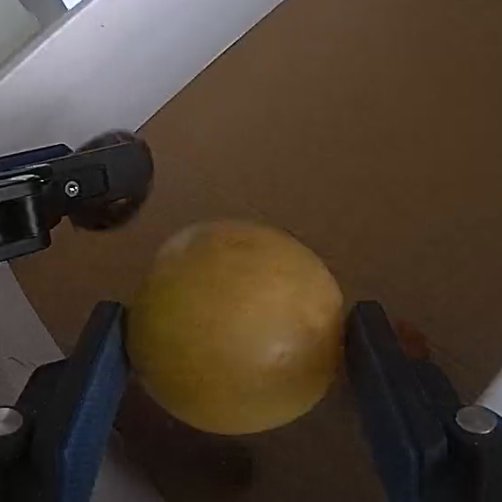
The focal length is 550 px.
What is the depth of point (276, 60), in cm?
34.9
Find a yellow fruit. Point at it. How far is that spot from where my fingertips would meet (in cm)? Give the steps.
Where the fingertips would meet: pixel (239, 327), depth: about 12.9 cm
Yellow fruit: pixel (237, 316), depth: about 9.4 cm
Forward = object depth - fingertip depth = 9.4 - 12.9 = -3.5 cm
Right of the fingertips: about -0.1 cm
Down from the fingertips: about -1.2 cm
Straight-line distance = sqrt(forward^2 + right^2 + down^2) = sqrt((-3.5)^2 + (-0.1)^2 + (-1.2)^2) = 3.7 cm
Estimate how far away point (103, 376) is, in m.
0.09
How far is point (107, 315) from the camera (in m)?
0.10
